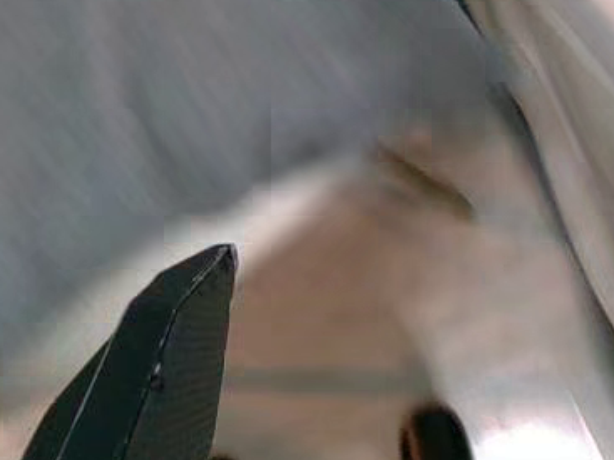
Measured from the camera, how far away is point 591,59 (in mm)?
239

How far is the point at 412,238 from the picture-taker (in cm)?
78.2

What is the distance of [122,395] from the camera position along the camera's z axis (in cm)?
7.8

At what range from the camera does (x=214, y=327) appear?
10.4cm

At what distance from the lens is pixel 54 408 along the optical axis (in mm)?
77

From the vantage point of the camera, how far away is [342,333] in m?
0.829

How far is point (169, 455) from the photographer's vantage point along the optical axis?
0.084 metres

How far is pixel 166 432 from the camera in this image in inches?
3.26
